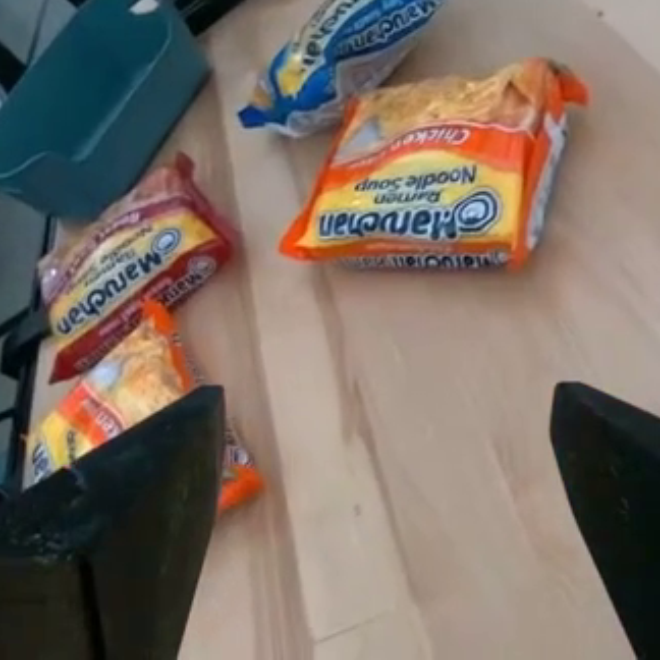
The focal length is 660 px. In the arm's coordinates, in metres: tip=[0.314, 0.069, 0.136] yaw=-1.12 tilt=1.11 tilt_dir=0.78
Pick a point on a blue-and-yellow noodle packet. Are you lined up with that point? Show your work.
Blue-and-yellow noodle packet: at (353, 41)
Going straight down, the gripper lands at: (613, 591)
Error right in the image ≈ -0.051 m
Error up in the image ≈ 0.278 m
Image right, in the arm's axes = (cos(yaw), sin(yaw)) = (cos(-1.12), sin(-1.12)) = (0.436, -0.900)
Image up, in the arm's axes = (-sin(yaw), cos(yaw)) = (0.900, 0.436)
Move = error right × image right + error up × image up = -0.051 × (0.436, -0.900) + 0.278 × (0.900, 0.436) = (0.228, 0.167) m
Target = tip + move = (0.314, 0.069) + (0.228, 0.167) = (0.542, 0.236) m
Length of the move = √(0.228² + 0.167²) = 0.283 m
Lined up (within 0.02 m)? 0.283 ≥ 0.02, so no
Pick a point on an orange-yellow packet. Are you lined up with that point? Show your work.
Orange-yellow packet: at (430, 194)
Going straight down, the gripper lands at: (613, 591)
Error right in the image ≈ -0.028 m
Error up in the image ≈ 0.165 m
Image right, in the arm's axes = (cos(yaw), sin(yaw)) = (cos(-1.12), sin(-1.12)) = (0.436, -0.900)
Image up, in the arm's axes = (-sin(yaw), cos(yaw)) = (0.900, 0.436)
Move = error right × image right + error up × image up = -0.028 × (0.436, -0.900) + 0.165 × (0.900, 0.436) = (0.136, 0.097) m
Target = tip + move = (0.314, 0.069) + (0.136, 0.097) = (0.450, 0.166) m
Length of the move = √(0.136² + 0.097²) = 0.167 m
Lined up (within 0.02 m)? 0.167 ≥ 0.02, so no
